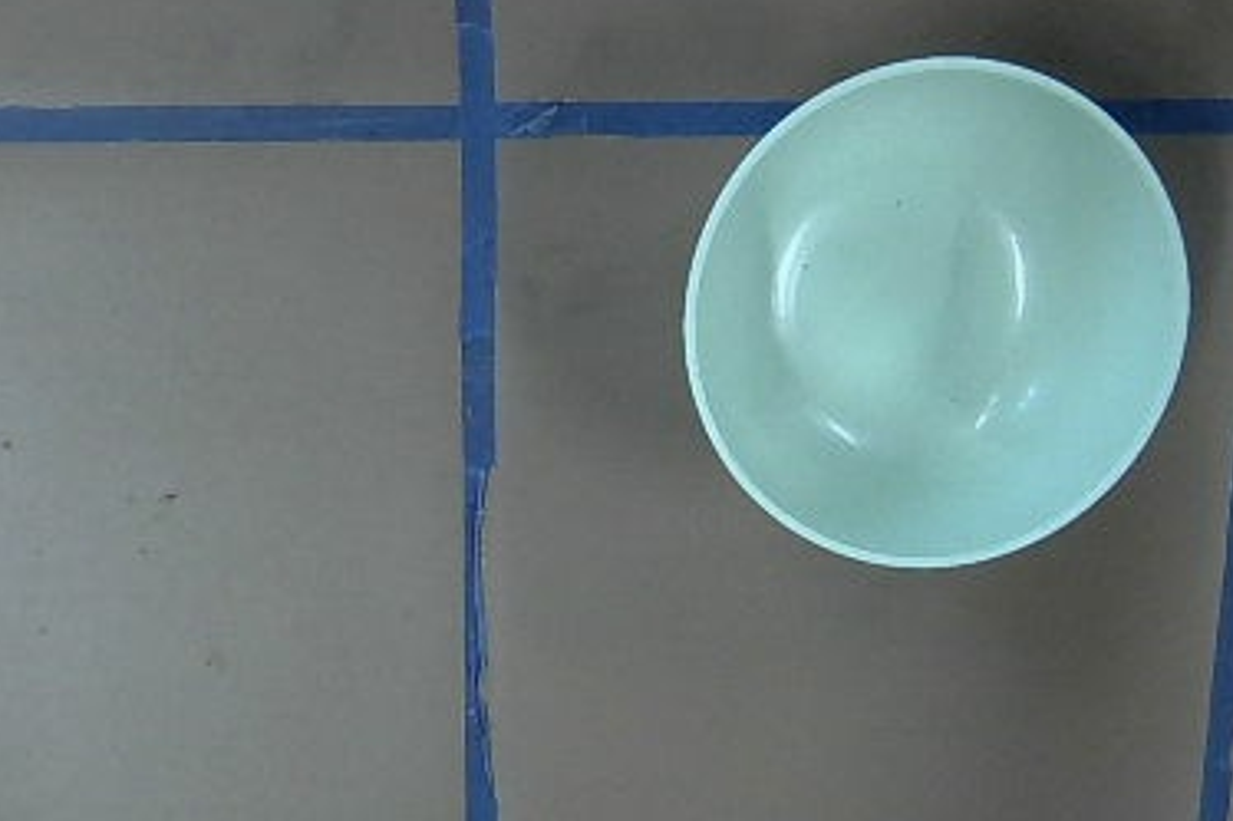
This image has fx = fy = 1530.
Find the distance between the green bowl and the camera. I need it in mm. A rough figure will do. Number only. 457
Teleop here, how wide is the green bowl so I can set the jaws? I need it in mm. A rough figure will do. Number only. 134
